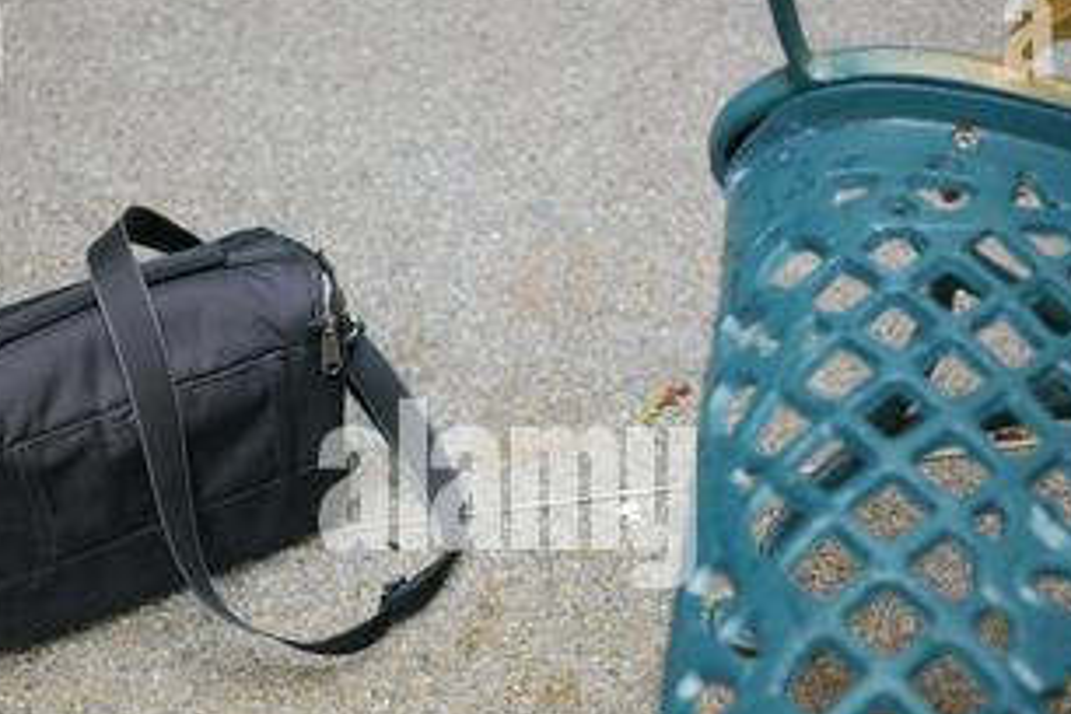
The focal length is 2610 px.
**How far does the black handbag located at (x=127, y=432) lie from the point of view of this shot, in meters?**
About 1.367 meters from the camera.

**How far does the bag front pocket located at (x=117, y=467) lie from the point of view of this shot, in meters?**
About 1.372 meters from the camera.

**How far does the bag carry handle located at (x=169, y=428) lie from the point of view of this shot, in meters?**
About 1.348 meters from the camera.

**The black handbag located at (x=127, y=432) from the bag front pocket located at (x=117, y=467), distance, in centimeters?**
I get 2.0 centimeters.

